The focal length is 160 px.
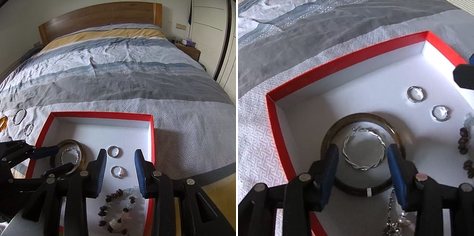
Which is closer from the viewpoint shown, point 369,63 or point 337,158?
point 337,158

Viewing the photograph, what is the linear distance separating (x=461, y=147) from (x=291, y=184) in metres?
0.15

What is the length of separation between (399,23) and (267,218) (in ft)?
0.99

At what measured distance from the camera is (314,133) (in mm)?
146

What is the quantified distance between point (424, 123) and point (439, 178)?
0.06 metres

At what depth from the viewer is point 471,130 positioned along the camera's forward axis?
138 mm

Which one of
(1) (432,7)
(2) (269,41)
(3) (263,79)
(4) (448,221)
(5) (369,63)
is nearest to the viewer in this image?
(4) (448,221)

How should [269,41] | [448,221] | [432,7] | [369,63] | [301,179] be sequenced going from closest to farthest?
[301,179] → [448,221] → [369,63] → [269,41] → [432,7]

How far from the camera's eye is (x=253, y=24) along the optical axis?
0.998 ft

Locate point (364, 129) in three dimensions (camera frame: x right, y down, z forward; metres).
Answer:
(0.008, 0.011, 0.146)

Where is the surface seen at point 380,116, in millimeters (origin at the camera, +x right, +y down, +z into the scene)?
(24, -1, 153)

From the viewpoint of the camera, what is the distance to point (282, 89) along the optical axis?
13.3cm

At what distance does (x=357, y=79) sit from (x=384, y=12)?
0.619 ft

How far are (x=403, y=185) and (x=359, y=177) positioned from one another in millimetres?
58

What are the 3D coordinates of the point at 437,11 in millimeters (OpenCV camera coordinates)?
(193, -252, 269)

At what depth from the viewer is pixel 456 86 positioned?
6.44 inches

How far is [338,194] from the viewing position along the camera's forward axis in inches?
4.78

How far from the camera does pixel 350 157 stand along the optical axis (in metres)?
0.14

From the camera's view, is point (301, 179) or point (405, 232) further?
point (405, 232)

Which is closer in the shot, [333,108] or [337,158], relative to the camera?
[337,158]

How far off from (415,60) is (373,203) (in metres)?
0.17

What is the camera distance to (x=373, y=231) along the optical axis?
0.10m

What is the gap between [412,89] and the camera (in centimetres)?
16.6
